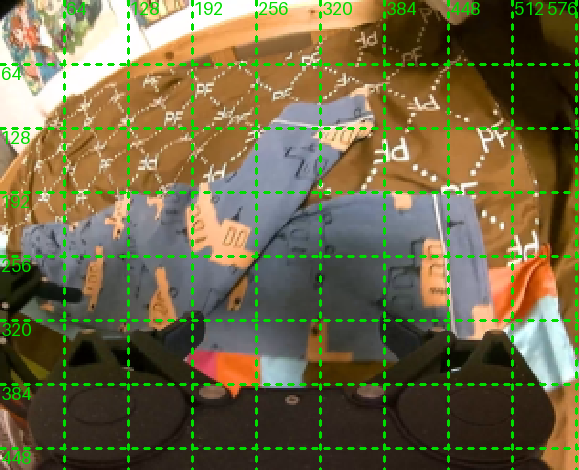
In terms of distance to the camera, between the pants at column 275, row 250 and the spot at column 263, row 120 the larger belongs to the spot at column 263, row 120.
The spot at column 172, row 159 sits 14 inches from the camera.
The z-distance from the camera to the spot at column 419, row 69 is 9 inches.
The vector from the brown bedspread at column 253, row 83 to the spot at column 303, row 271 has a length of 13 inches.
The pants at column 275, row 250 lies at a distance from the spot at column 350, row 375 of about 5 inches.
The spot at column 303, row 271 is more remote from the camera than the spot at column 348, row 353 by 2 inches.
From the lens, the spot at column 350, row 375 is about 7 inches away.
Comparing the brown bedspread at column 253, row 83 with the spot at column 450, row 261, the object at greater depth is the brown bedspread at column 253, row 83.
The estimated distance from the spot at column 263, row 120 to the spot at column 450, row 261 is 11 inches.
